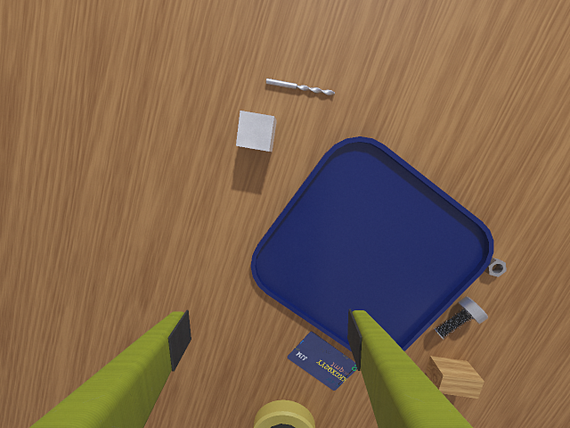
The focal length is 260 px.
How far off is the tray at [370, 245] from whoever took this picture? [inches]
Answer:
About 12.6in
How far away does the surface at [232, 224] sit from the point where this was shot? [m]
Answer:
About 0.325m
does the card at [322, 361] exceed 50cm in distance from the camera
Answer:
No
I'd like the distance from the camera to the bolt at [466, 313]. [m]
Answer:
About 0.317m
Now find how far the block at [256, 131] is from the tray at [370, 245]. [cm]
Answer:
About 18.9cm
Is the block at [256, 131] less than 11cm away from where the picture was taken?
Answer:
No
